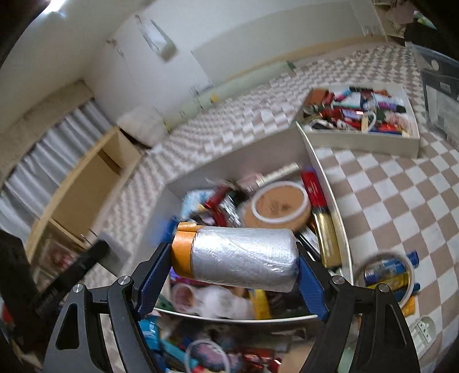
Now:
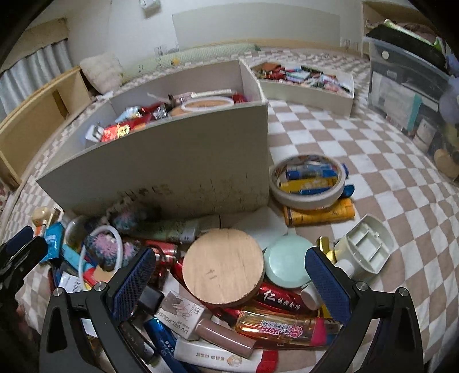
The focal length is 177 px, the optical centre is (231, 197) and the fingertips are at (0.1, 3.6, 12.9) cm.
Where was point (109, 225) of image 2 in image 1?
[211, 340]
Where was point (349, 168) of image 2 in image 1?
[419, 254]
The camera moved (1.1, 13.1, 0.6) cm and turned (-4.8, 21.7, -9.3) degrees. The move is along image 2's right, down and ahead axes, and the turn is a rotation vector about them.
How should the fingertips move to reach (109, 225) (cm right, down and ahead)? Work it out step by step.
In image 1: (211, 340)
Lens distortion: too large to triangulate
Depth by eye: about 16.0 cm
Right of the camera: about -13.5 cm
Down from the camera: about 3.1 cm
Offset = (right, down, depth) - fingertips = (-13.5, 3.1, 16.0) - (0.1, 3.6, 12.9) = (-13.6, -0.5, 3.1) cm
Would the fingertips close on that exact spot? no
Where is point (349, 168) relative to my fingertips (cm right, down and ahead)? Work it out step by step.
In image 1: (419, 254)
Lens distortion: too large to triangulate
Depth by eye: about 20.0 cm
Right of the camera: about 16.0 cm
Down from the camera: about -3.9 cm
Offset = (right, down, depth) - fingertips = (16.0, -3.9, 20.0) - (0.1, 3.6, 12.9) = (15.9, -7.5, 7.1) cm
Would the fingertips close on that exact spot? no
